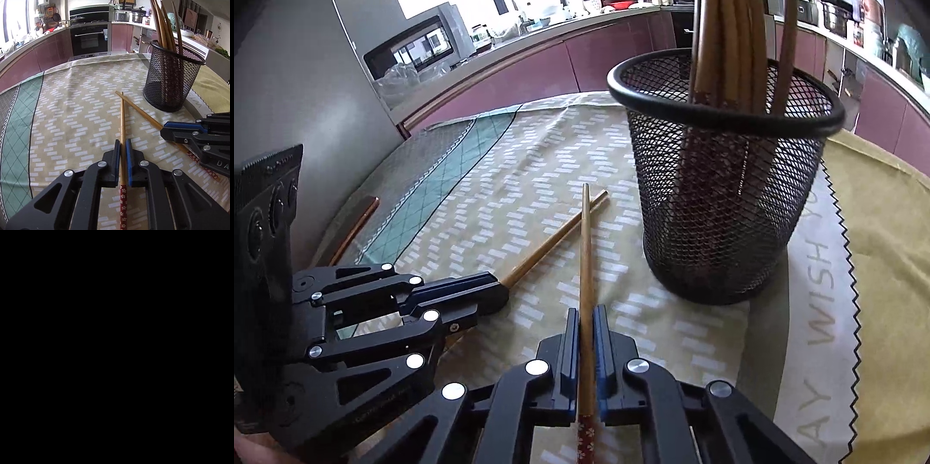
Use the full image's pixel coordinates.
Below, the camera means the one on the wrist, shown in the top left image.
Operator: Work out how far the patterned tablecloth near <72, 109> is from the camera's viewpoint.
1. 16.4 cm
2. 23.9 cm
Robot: 1.
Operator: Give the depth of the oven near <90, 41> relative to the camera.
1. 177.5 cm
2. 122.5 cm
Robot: 1.
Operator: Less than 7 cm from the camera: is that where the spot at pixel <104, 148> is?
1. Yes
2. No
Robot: 2.
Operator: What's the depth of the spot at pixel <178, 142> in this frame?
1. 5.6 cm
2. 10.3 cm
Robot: 2.
